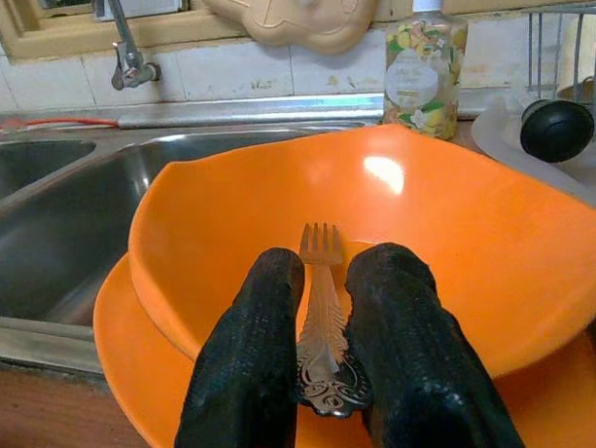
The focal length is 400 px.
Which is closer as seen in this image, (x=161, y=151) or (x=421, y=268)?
(x=421, y=268)

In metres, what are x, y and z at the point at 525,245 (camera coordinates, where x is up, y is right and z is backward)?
(-0.009, 0.095, -0.163)

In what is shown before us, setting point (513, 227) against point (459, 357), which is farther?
point (513, 227)

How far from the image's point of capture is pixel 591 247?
13.5 cm

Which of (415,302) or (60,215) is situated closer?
(415,302)

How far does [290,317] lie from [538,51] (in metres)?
0.545

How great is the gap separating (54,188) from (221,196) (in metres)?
0.350

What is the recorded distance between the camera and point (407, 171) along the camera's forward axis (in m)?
0.236

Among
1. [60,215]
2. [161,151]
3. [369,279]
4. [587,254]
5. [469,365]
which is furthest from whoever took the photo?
[161,151]

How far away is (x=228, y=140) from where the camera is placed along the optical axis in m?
0.549

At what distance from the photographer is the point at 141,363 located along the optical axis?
170 millimetres

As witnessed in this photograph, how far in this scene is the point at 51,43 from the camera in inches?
26.69

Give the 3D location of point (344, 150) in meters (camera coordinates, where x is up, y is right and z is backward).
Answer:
(0.047, 0.030, -0.253)

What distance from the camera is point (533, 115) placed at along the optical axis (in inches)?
11.95

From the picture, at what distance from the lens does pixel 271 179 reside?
9.64 inches

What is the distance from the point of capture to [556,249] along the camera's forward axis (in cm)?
14.7

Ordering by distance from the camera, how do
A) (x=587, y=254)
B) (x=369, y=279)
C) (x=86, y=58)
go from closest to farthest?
(x=369, y=279), (x=587, y=254), (x=86, y=58)

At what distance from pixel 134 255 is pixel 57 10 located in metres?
0.768

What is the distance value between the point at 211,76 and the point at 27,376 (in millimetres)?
523

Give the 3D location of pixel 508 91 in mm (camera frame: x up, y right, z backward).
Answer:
(166, 263, -487)

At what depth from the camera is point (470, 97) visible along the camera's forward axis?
1.635ft

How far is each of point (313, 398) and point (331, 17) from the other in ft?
1.732

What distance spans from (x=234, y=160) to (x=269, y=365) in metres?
0.191
